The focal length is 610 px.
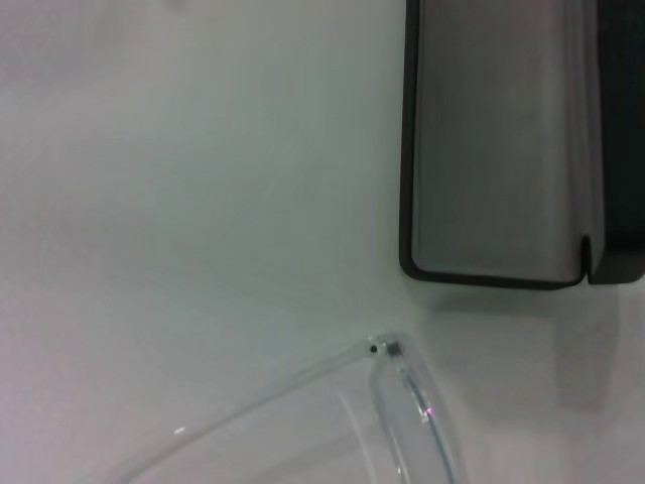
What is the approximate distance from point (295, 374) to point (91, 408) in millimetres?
73

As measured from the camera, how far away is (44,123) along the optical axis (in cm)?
23.4

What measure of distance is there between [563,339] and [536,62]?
115mm

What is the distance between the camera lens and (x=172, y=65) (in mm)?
245

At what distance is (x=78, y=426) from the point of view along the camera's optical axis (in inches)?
8.50

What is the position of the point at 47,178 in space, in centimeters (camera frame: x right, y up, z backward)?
(-10.5, 2.4, -23.1)

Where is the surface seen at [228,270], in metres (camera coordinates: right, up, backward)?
(-0.039, -0.010, -0.233)

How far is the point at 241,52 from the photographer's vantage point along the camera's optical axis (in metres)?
0.250

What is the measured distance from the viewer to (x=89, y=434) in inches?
8.50

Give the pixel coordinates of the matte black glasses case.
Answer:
(503, 151)

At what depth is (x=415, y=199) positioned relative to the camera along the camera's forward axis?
0.244m

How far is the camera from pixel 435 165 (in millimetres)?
247

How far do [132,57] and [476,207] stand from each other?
0.488ft

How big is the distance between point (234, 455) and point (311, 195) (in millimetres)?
102

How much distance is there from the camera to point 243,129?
0.244 m
